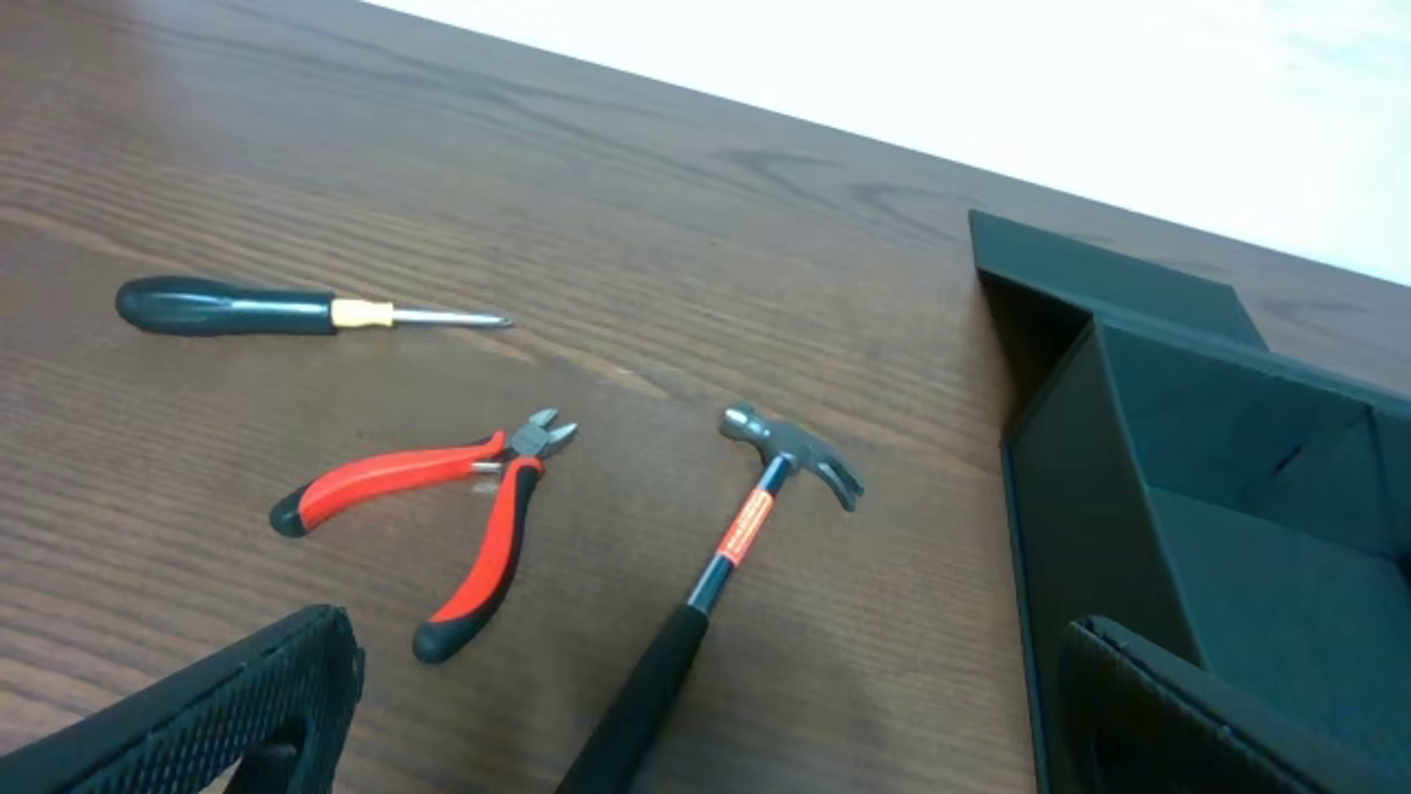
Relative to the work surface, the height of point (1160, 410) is 5 cm.
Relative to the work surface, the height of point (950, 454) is 0 cm.
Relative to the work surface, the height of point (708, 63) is 2 cm.
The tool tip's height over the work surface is 14 cm.
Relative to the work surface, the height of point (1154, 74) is 10 cm.
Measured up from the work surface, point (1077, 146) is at 4 cm.
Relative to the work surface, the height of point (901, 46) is 7 cm.
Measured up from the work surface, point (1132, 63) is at 10 cm.
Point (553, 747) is 0 cm above the work surface.
